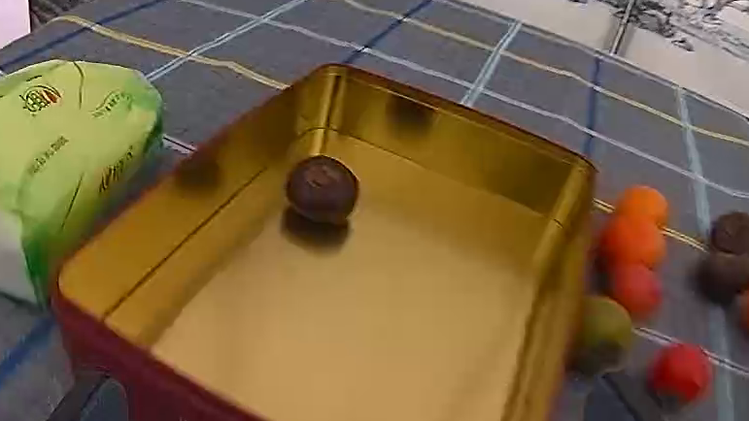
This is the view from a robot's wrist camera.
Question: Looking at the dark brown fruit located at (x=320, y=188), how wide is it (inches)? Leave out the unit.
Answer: 1.4

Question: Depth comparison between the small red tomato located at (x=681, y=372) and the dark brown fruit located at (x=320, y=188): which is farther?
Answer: dark brown fruit

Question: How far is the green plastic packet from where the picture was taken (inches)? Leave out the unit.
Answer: 8.8

